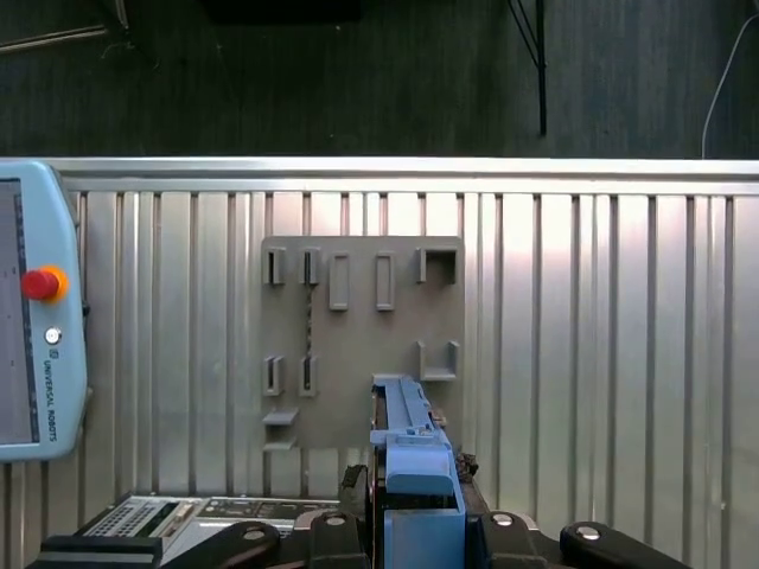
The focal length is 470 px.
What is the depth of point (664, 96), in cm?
129.5
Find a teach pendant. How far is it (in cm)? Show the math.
Position in the image: (36, 320)
Edge pixels: (43, 162), (43, 459)
Size in pixels = 459 - 162 = 297 px
Real size ≈ 28.9 cm
Distance from the camera = focal length · real size / size in pixels = 470 · 28.9 / 297 = 45.7 cm
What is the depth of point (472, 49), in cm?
129.7
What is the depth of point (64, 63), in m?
1.319
